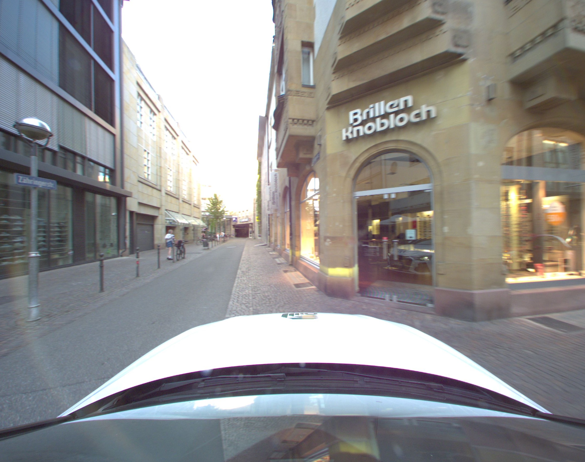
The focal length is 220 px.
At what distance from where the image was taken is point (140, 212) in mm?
17233

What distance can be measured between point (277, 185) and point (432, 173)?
9.89 m

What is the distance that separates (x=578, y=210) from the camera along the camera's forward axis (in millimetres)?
5070

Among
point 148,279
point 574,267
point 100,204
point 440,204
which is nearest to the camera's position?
point 440,204

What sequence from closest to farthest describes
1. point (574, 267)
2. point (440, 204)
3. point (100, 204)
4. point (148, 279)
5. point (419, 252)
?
point (440, 204) → point (419, 252) → point (574, 267) → point (148, 279) → point (100, 204)

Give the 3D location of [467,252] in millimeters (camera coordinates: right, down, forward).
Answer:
(2805, 376, 3593)

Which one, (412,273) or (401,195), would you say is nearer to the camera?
(412,273)

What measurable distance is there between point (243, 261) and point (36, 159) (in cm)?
785

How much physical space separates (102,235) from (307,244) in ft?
44.3

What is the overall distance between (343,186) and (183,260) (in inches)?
440

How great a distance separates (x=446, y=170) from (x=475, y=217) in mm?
902

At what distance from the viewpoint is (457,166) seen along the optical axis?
3656 mm

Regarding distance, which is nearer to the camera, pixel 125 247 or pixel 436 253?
pixel 436 253

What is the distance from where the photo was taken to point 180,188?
2614 centimetres

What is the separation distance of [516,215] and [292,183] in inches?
267

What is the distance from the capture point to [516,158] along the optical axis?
20.6ft

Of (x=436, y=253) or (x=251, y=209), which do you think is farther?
(x=251, y=209)

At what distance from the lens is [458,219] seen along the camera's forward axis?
3.67m

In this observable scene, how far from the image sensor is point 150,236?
19982mm

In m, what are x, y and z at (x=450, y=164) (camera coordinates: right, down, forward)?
(2.61, -1.10, 3.72)

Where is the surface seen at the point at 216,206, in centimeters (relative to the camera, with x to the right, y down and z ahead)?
(-1441, -415, 3947)

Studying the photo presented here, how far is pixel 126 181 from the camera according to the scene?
48.7 feet

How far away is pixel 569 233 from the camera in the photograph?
528cm
